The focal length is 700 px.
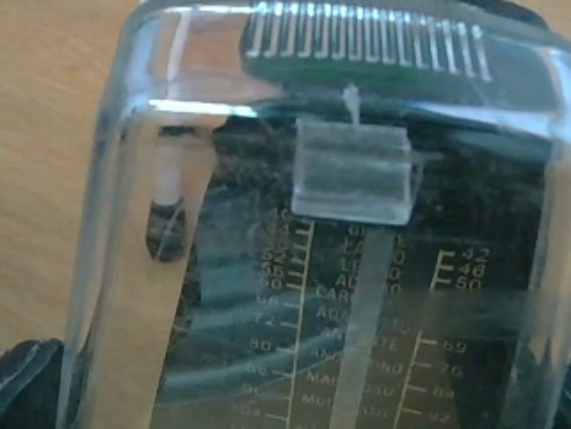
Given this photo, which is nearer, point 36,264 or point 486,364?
point 486,364

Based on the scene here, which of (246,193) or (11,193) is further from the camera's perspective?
(11,193)

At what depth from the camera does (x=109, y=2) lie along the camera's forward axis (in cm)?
44.1

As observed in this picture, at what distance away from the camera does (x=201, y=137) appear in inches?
2.66

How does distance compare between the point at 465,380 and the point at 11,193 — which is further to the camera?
the point at 11,193

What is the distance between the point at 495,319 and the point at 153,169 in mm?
38

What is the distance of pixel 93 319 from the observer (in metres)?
0.080

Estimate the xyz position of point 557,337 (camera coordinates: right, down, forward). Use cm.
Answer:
(2.8, 1.3, 7.5)

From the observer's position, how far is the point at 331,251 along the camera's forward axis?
7.2cm

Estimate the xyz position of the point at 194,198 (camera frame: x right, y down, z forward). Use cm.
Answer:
(-0.9, -0.2, 7.1)

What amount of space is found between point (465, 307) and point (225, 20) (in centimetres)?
3.8

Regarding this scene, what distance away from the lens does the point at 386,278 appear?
0.073 meters

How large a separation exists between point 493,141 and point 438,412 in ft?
0.101

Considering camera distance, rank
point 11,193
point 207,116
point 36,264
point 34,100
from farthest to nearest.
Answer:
point 34,100, point 11,193, point 36,264, point 207,116

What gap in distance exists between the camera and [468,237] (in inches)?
2.78

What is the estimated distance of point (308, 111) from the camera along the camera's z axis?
0.218 ft

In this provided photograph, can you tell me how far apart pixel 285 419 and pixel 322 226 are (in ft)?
0.078

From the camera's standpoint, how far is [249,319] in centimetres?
7.6

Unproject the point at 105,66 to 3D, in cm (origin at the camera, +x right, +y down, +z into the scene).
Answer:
(-10.4, -8.5, 39.5)

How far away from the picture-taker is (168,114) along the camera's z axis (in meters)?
0.067

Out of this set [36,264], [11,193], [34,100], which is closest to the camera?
[36,264]

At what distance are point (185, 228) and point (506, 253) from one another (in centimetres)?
3.2
